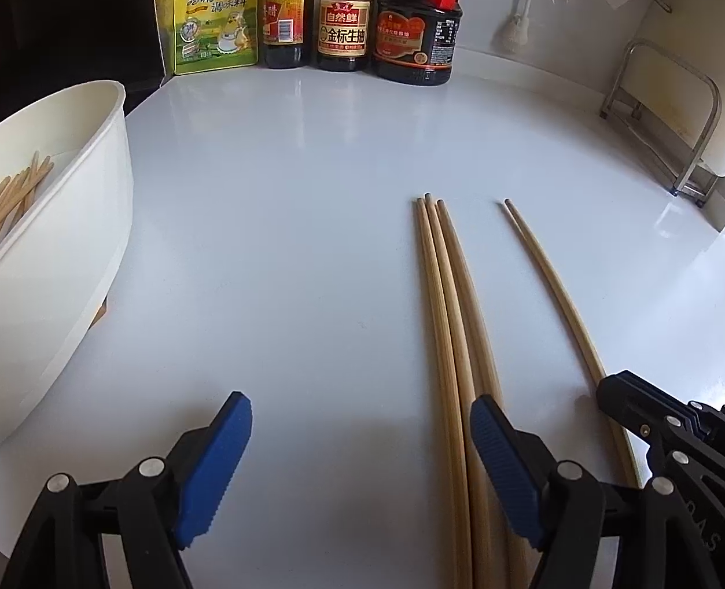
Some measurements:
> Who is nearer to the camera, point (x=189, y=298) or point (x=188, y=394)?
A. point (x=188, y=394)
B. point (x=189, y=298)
A
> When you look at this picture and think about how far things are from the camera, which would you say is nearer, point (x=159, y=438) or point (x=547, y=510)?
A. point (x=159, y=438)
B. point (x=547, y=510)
B
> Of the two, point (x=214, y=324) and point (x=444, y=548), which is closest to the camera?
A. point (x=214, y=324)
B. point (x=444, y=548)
B
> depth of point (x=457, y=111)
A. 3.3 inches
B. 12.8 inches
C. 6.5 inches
B
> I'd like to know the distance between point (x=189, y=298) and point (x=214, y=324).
0.9 inches
